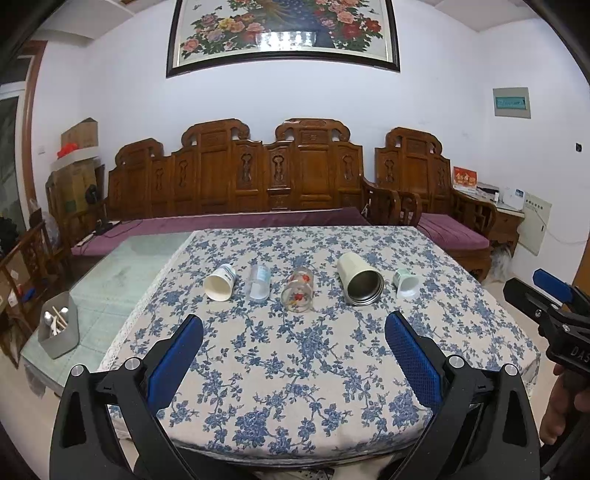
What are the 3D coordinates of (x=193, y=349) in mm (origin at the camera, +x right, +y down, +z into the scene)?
(-50, 49, 97)

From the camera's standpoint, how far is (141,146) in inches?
54.42

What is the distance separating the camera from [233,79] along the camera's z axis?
1257mm

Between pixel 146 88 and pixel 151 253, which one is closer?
pixel 151 253

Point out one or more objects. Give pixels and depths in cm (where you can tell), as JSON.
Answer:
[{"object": "small white-green cup", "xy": [406, 283], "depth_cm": 49.8}, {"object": "carved wooden sofa", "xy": [258, 184], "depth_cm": 150.3}, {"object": "white paper cup", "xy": [219, 283], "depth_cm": 49.7}, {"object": "grey utensil holder", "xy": [59, 334]}, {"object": "cream metal tumbler", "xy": [360, 278]}, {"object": "glass-topped table", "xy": [122, 273]}]

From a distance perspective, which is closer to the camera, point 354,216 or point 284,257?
point 284,257

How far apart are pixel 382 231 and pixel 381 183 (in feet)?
2.61

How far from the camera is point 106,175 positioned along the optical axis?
1.44 m

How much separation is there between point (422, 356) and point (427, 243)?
866 millimetres

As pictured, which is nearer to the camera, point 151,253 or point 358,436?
point 358,436

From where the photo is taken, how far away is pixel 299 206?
154.1 cm

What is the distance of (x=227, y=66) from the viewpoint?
1203 millimetres

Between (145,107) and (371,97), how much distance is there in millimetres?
1787

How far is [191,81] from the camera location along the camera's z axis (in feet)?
4.03

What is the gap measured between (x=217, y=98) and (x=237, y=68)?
0.907 feet

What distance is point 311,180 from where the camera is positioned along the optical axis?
4.943 feet

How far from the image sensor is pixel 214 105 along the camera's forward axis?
1334 mm

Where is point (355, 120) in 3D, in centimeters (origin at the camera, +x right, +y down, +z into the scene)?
(44.1, -94.7, 140.8)
